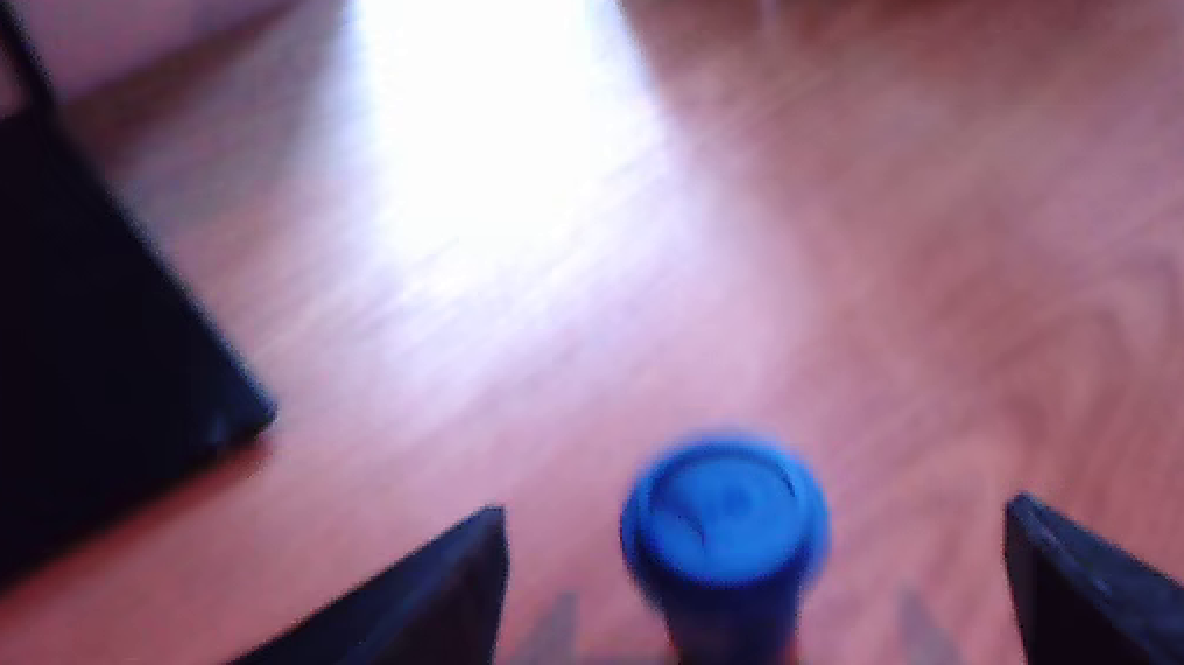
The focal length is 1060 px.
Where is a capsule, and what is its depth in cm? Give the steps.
Location: (728, 551)
Opposite edges: (650, 601), (825, 502)
Span in pixels = sqrt((825 - 650)**2 + (601 - 502)**2) = 201 px
Real span ~ 3.4 cm
Depth = focal length * real span / span in pixels = 1060 * 3.4 / 201 = 17.9 cm
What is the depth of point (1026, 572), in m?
0.122
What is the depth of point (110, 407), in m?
0.249
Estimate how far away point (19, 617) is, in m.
0.219
